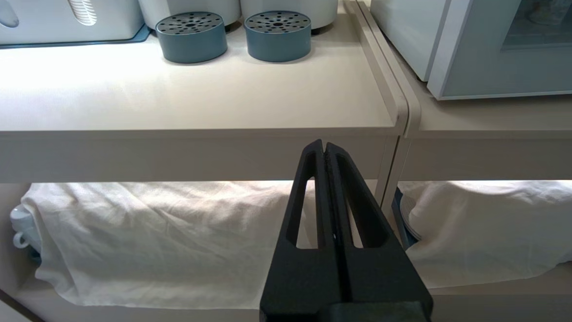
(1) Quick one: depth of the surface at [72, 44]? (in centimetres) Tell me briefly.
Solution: It's about 64.5 cm away.
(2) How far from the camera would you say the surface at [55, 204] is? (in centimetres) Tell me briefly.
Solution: Looks like 75.2 cm.
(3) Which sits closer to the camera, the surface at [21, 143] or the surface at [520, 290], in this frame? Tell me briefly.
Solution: The surface at [21, 143] is closer.
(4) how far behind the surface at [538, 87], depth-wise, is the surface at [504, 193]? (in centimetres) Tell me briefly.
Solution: The gap is 22.9 cm.
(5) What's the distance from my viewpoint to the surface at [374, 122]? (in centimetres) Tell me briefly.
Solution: Approximately 42.0 cm.
